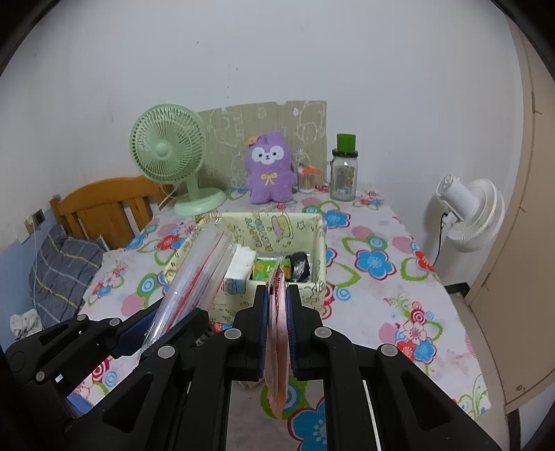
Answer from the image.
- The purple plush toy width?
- About 5.1in across.
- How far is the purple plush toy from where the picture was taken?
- That's 22.0in.
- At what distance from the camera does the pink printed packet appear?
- It's roughly 4.0in from the lens.
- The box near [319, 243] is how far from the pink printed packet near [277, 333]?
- Looks like 7.0in.
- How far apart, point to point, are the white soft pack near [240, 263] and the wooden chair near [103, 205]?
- Straight line: 34.1in.
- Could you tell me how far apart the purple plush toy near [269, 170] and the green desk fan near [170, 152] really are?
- Roughly 10.4in.
